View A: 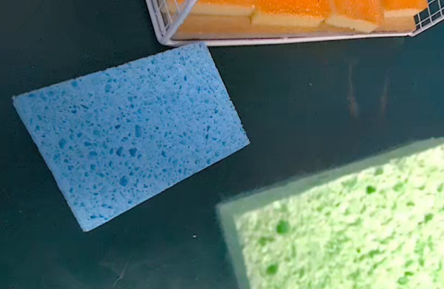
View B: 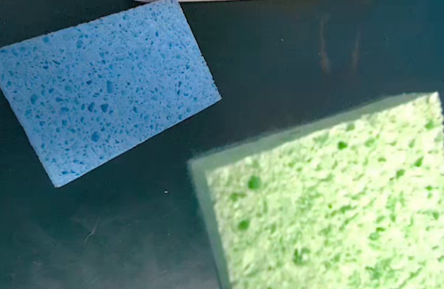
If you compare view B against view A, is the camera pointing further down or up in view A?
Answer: up
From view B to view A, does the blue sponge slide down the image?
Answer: yes
